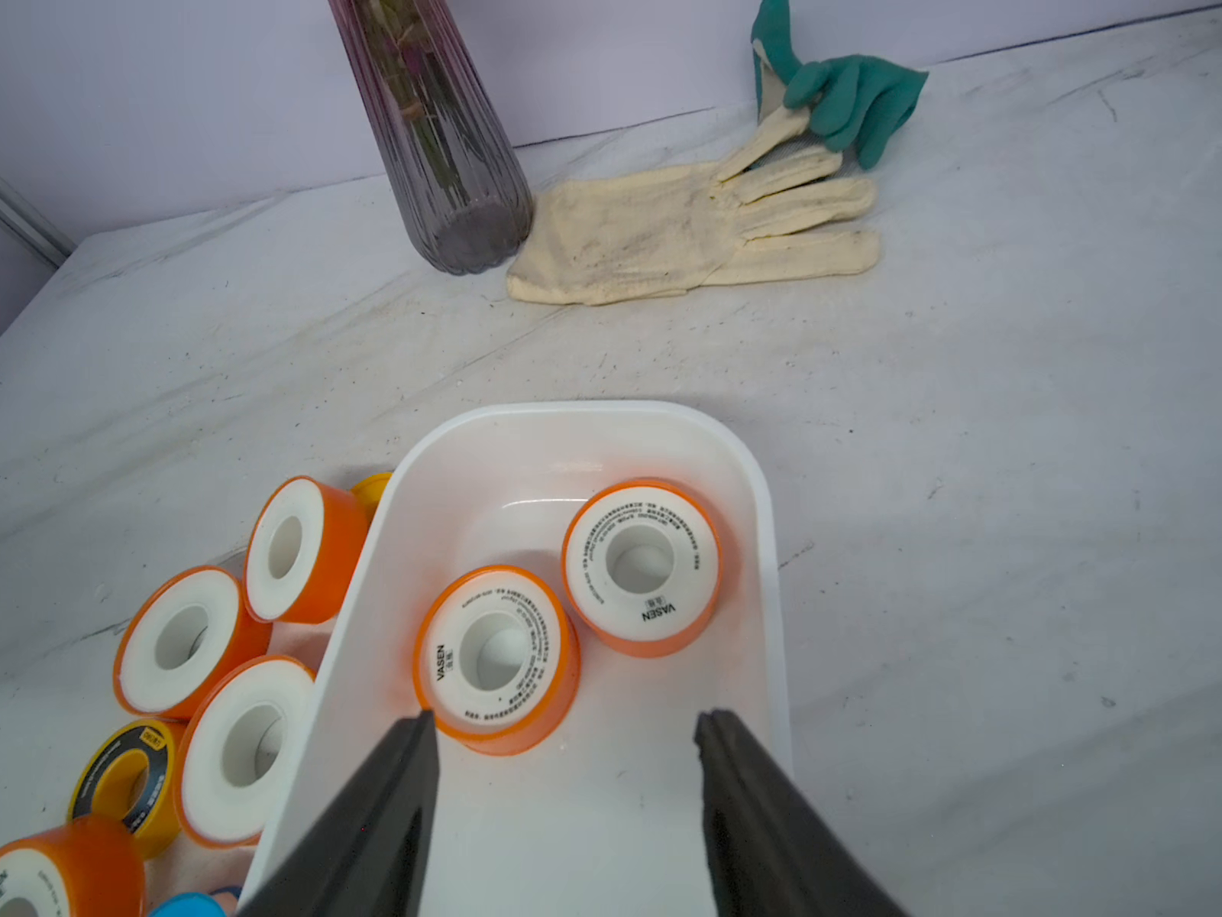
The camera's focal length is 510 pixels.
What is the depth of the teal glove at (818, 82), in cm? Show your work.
Real span ≈ 11.6 cm
Endpoints: (754, 49), (901, 126)
Span in pixels = √((901 − 754)² + (126 − 49)²) = 166 px
Distance = focal length × real span / span in pixels = 510 × 11.6 / 166 = 35.6 cm
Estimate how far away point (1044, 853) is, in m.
0.172
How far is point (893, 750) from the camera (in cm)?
19.5
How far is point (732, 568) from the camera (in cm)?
22.4
